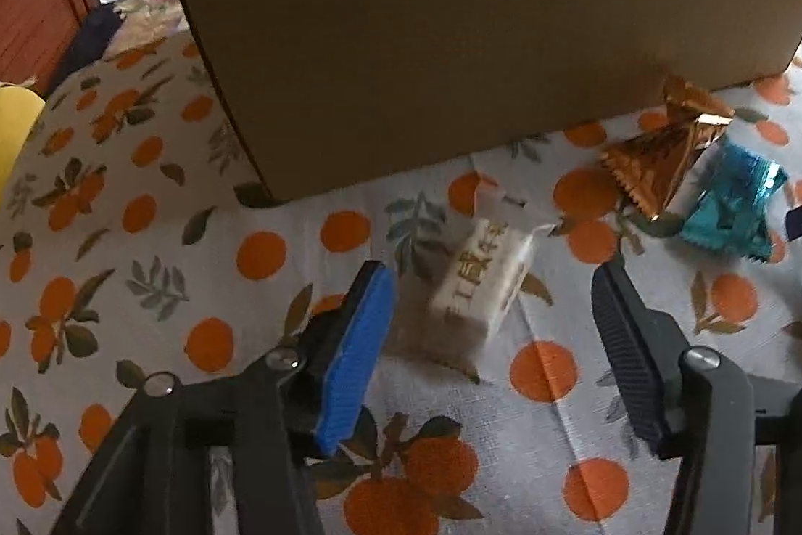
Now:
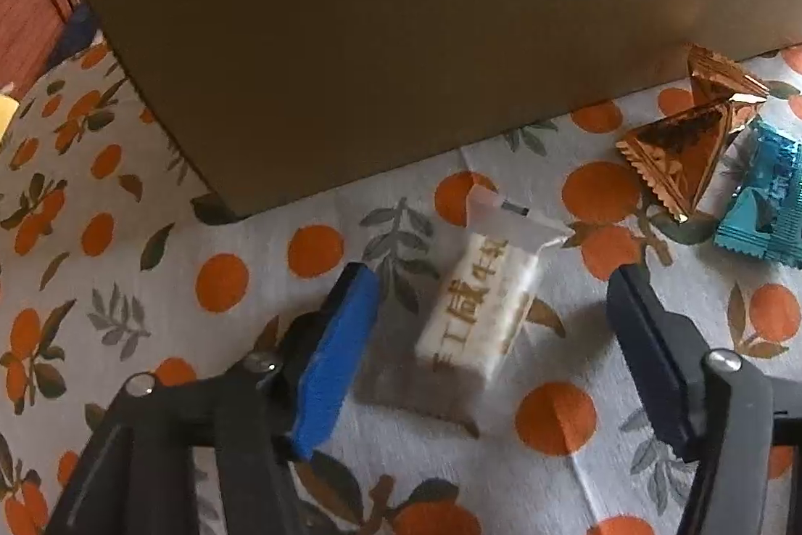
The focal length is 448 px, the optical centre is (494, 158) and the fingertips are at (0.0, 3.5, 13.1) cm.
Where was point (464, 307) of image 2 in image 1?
[471, 272]
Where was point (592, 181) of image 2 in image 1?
[579, 184]
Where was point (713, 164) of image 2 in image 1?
[682, 173]
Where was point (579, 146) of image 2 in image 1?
[568, 157]
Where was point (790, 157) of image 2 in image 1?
[749, 169]
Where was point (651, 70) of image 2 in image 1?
[633, 96]
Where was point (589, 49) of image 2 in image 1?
[578, 77]
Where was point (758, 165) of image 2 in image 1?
[720, 175]
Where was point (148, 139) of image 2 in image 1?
[189, 135]
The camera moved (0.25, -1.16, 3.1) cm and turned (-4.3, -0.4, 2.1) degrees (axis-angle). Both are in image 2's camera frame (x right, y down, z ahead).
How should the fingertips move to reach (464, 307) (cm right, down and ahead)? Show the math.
Match in image 1: (471, 272)
Lens distortion: small
Without the rotation = (471, 272) rotated by (4.3, 0.4, -2.1) degrees = (478, 237)
Parallax in y = 237 - 307 = -70 px
Pixels from centre = 237 - 158 = 79 px
Depth = (focal length · move down - pixels from centre · move ahead) / parallax = (448 · (-1.16) - 79 · 3.1) / (-70) = (-519.68 - 244.9) / (-70) = -764.58 / (-70) = 10.9 cm
Right of the camera ≈ -0.8 cm
Down from the camera ≈ 3.8 cm
From the fingertips = (right, down, depth) - fingertips = (-0.8, 3.8, 10.9) - (0.0, 3.5, 13.1) = (-0.8, 0.3, -2.2) cm
Would the fingertips close on that exact spot? yes
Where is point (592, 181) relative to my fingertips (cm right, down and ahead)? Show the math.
Match in image 1: (579, 184)
Lens distortion: small
Without the rotation = (579, 184) rotated by (4.3, 0.4, -2.1) degrees = (582, 147)
Parallax in y = 147 - 181 = -34 px
Pixels from centre = 147 - 158 = -11 px
Depth = (focal length · move down - pixels from centre · move ahead) / parallax = (448 · (-1.16) - (-11) · 3.1) / (-34) = (-519.68 - (-34.1)) / (-34) = -485.58 / (-34) = 14.3 cm
Right of the camera = (x - centre x) · depth / focal length = (592 - 494) · 14.3 / 448 = 3.1 cm
Down from the camera = (y - centre y) · depth / focal length = (181 - 158) · 14.3 / 448 = 0.7 cm
From the fingertips = (right, down, depth) - fingertips = (3.1, 0.7, 14.3) - (0.0, 3.5, 13.1) = (3.1, -2.8, 1.2) cm
Would the fingertips close on that exact spot? no
